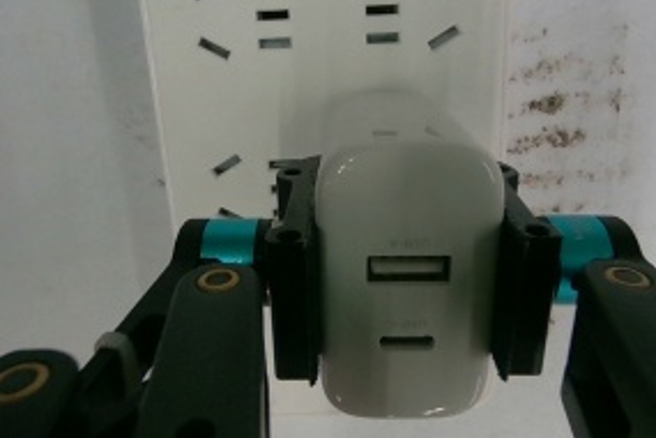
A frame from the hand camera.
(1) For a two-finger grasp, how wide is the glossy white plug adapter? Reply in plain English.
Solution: Around 2.9 cm, I'd say.
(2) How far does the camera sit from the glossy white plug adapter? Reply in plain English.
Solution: 8.0 cm, roughly.
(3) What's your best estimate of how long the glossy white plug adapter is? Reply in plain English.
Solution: It comes to about 6.9 cm.
